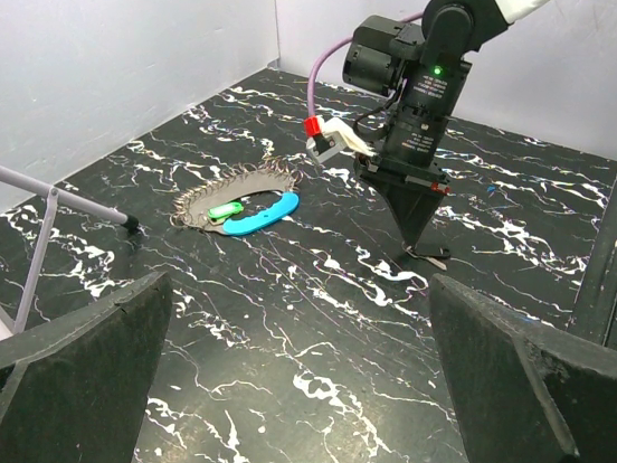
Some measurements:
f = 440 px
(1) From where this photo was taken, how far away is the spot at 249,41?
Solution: roughly 0.912m
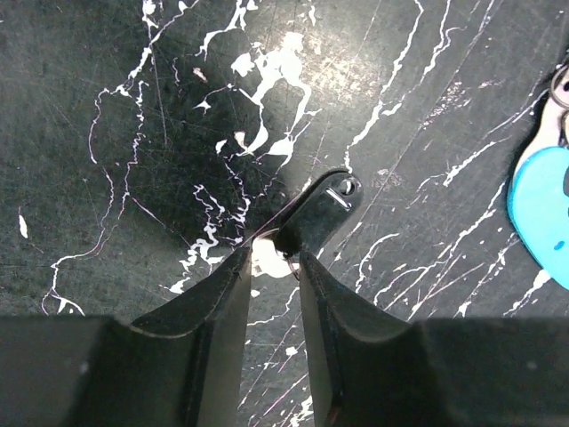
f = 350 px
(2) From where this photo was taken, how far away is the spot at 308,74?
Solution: roughly 0.128m
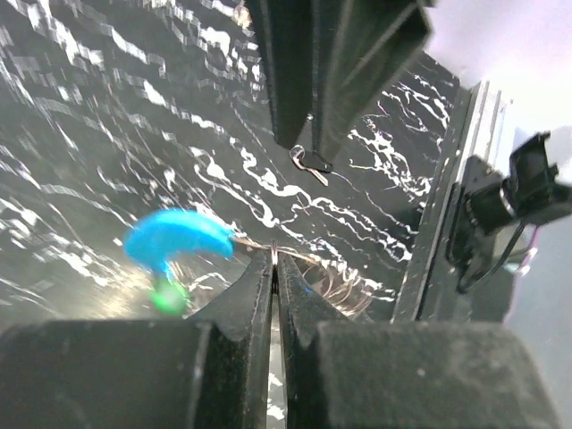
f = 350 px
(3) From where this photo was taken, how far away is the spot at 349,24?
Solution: roughly 0.139m
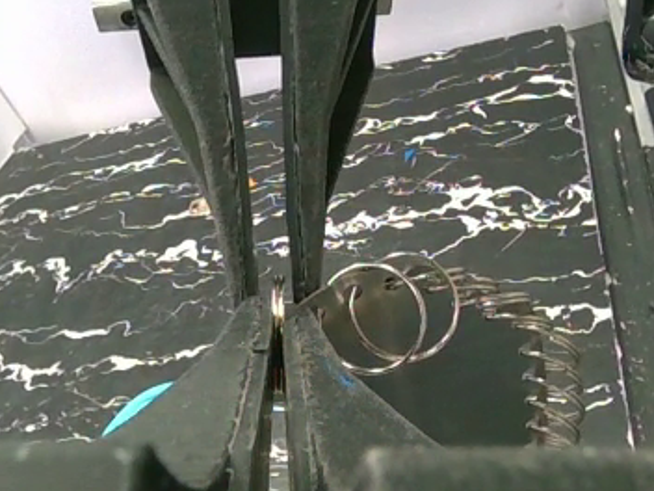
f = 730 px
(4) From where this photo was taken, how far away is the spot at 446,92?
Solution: roughly 0.705m
